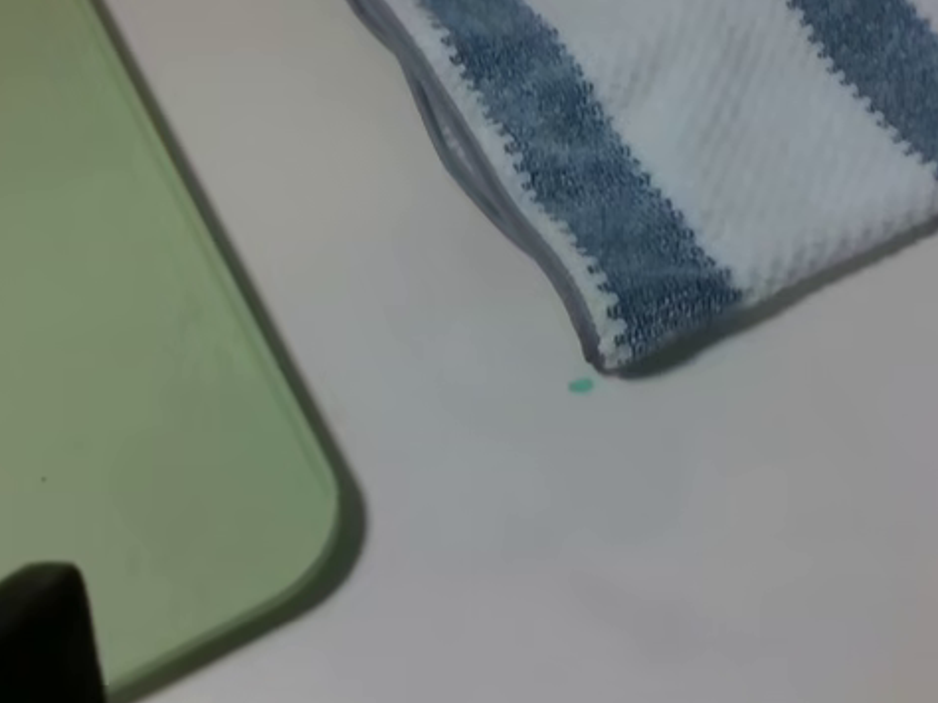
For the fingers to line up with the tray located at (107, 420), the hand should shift 15.5 cm to the left.
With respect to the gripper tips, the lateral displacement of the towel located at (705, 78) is 6.1 cm to the right.
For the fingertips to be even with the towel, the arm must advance 37.1 cm.
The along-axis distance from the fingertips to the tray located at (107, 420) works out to 27.7 cm.
